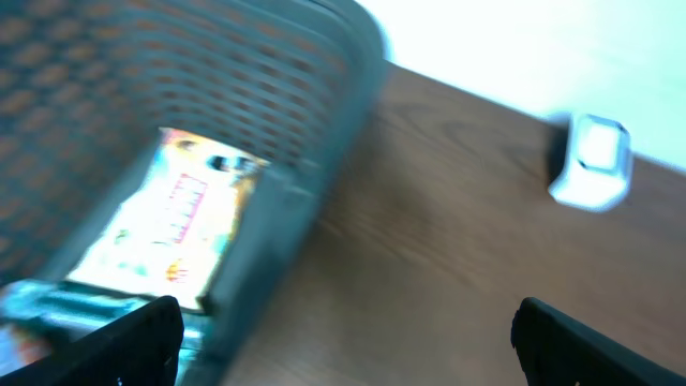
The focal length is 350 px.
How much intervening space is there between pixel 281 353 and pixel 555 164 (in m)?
0.52

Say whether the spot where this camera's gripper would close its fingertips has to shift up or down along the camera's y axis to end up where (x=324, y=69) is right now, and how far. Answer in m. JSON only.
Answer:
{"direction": "up", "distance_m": 0.142}

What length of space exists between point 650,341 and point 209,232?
58.6 centimetres

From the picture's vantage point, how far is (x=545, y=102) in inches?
23.71

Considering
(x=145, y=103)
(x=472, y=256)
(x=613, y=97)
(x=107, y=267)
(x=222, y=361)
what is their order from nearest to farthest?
(x=222, y=361)
(x=107, y=267)
(x=145, y=103)
(x=472, y=256)
(x=613, y=97)

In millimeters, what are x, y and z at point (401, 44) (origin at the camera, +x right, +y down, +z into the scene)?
(97, -259, 604)

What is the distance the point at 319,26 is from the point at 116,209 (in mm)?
329

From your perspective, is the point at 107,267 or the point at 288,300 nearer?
the point at 107,267

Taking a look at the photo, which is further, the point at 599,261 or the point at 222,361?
the point at 599,261

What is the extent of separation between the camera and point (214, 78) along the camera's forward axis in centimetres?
37.3

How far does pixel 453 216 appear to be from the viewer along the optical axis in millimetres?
511

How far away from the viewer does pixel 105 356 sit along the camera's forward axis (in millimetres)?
68

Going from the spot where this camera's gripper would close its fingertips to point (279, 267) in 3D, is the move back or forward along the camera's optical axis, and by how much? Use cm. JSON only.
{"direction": "forward", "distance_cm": 8.3}

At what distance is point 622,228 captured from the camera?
537mm

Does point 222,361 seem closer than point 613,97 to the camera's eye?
Yes

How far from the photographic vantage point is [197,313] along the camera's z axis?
1.181ft

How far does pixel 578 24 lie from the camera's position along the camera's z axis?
48.2 cm

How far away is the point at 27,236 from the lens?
1.116 ft

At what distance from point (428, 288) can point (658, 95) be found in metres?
0.47

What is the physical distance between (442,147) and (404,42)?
0.20 metres

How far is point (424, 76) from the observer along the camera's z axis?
63.4cm

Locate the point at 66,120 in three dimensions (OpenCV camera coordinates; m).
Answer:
(-0.270, -0.070, 0.333)

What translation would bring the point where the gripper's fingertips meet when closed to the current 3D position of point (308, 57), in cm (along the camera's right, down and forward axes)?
(-3.2, -15.2, 20.7)

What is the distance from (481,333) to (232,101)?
1.364 ft

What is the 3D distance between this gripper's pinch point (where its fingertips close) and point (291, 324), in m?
0.35

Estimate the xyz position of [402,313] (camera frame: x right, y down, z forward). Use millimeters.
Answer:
(72, 152, 440)

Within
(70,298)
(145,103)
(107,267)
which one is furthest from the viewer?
(145,103)
